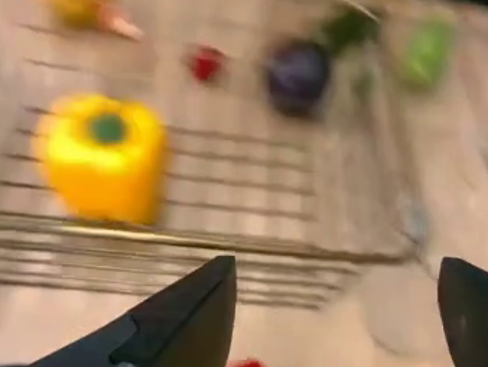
From the look of it, the yellow pepper @ [98, 142] is 28 cm from the camera.
In reality, the yellow pepper @ [98, 142] is 7 cm wide.
